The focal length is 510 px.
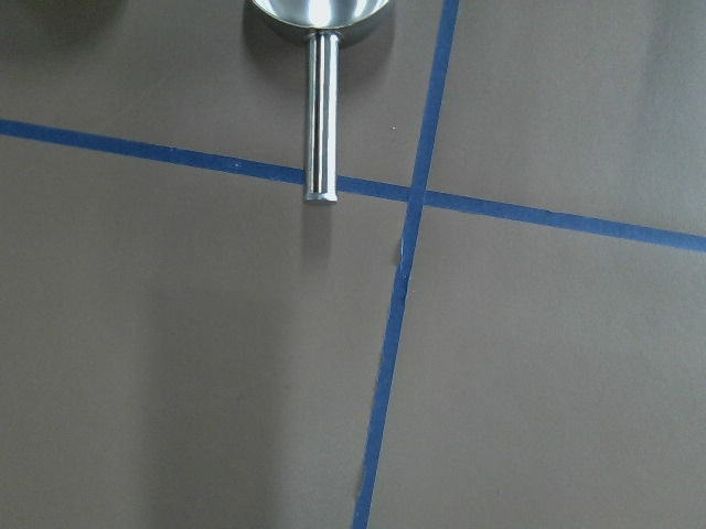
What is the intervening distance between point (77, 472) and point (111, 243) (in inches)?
6.05

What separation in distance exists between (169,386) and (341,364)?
0.114m

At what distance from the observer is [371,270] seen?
1.095 feet

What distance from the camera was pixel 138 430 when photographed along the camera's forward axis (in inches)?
13.21

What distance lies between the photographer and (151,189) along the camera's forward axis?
1.082 ft

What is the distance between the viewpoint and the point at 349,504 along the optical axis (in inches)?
13.37

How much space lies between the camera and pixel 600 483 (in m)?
0.342

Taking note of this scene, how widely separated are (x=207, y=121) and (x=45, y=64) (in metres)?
0.110

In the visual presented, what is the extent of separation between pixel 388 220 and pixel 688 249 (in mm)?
200

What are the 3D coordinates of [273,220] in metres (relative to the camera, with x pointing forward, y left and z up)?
(0.332, 0.053, 0.027)

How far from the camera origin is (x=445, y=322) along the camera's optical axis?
0.336m

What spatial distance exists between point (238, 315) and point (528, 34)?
262mm

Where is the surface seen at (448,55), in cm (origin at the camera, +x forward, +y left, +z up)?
(32.9, -6.1, 13.4)

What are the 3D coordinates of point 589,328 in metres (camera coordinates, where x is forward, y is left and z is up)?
(0.338, -0.156, -0.044)

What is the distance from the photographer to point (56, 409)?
334 millimetres

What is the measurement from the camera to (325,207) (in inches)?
13.05

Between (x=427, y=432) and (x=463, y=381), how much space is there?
4.2 cm

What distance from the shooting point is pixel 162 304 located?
33.3 cm
